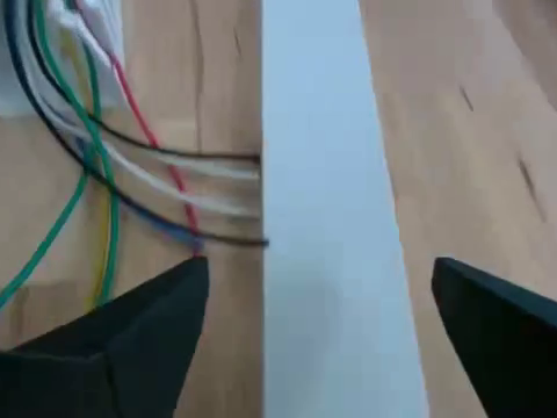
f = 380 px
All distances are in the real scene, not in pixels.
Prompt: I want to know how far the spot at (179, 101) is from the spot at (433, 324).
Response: 136 mm

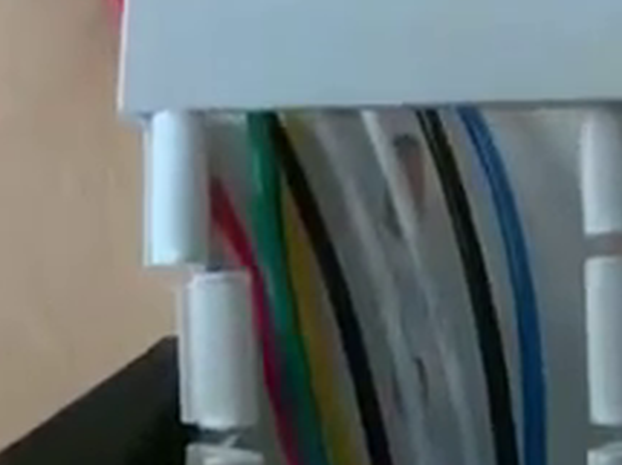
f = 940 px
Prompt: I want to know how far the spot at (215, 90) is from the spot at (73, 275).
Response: 64 mm

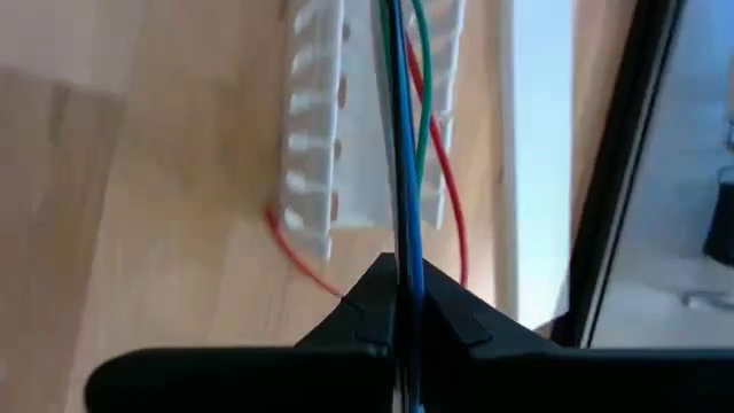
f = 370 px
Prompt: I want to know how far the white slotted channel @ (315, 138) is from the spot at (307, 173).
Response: 15 mm

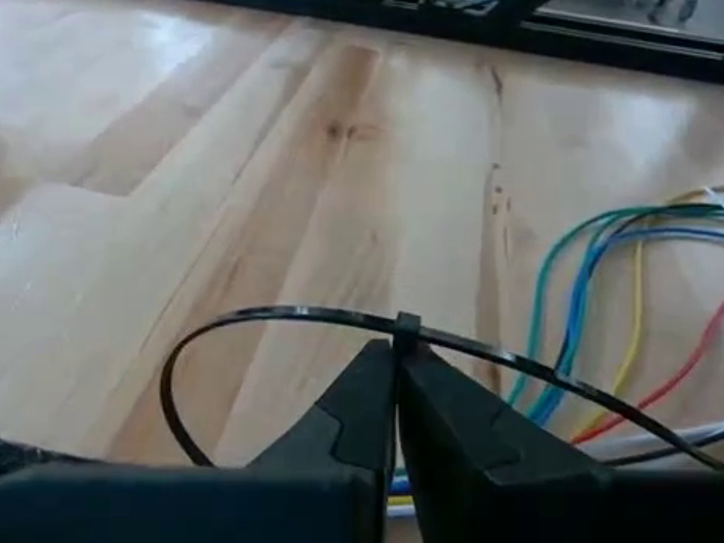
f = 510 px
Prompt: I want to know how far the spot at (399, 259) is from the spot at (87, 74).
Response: 270 mm

